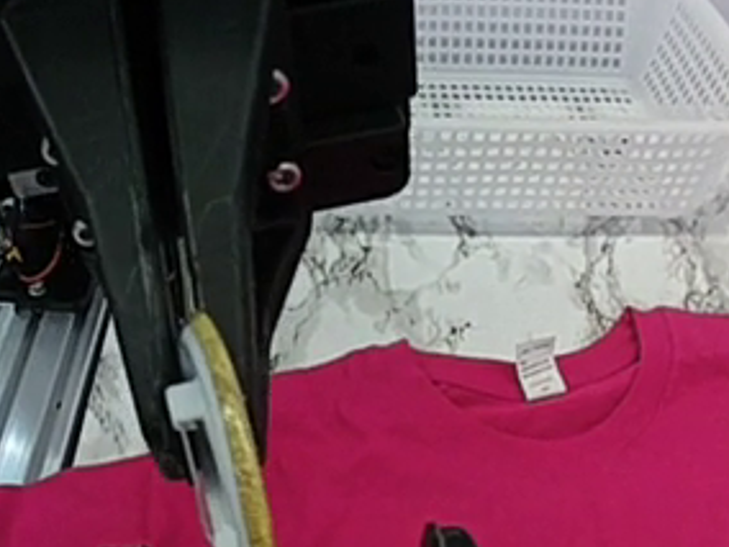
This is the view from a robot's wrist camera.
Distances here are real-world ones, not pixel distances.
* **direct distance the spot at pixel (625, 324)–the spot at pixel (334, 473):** 20.9 cm
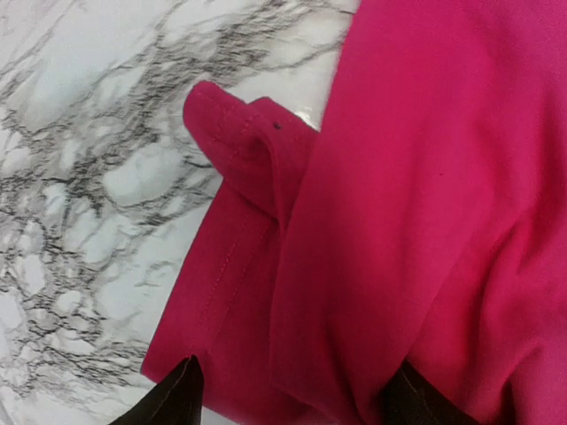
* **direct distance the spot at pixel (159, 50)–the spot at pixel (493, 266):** 16.0 cm
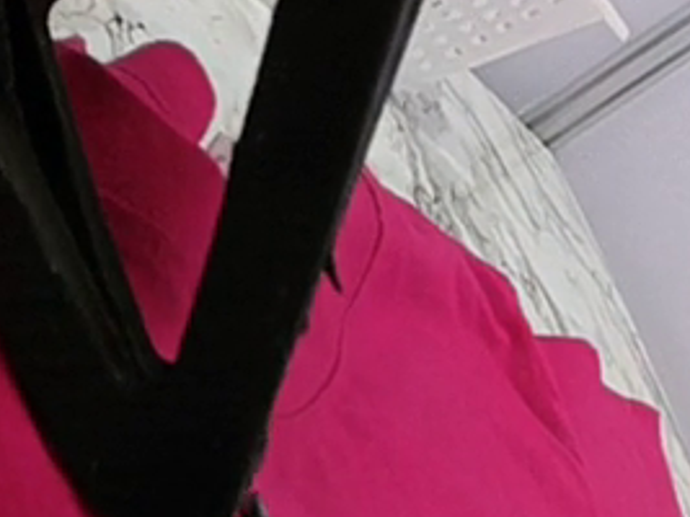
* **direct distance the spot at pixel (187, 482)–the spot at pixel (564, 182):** 66.1 cm
